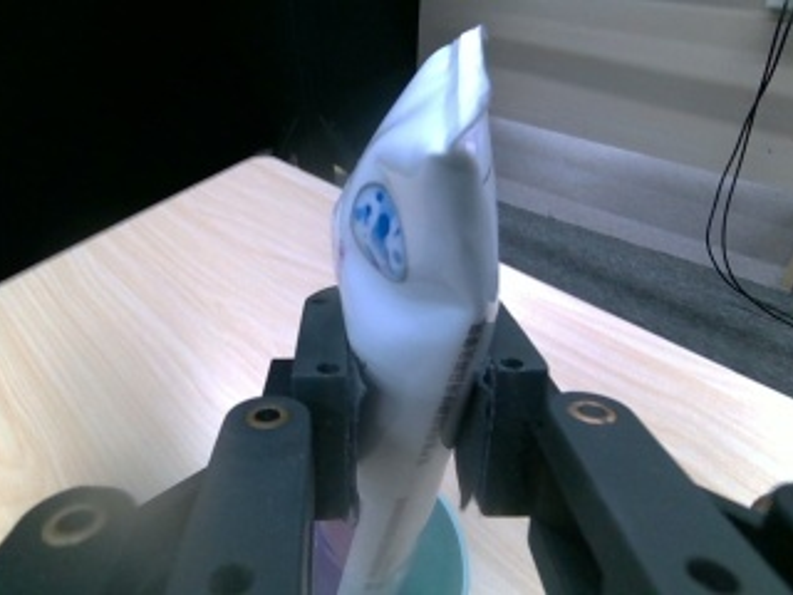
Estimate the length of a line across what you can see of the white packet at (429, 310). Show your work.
Real size ≈ 2.3 cm
Edges: (344, 312), (495, 309)
Apparent size = √((495 - 344)² + (312 - 309)²) = 151 px
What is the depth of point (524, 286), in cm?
40.7
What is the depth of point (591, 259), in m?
1.34
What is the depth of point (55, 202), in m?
0.94
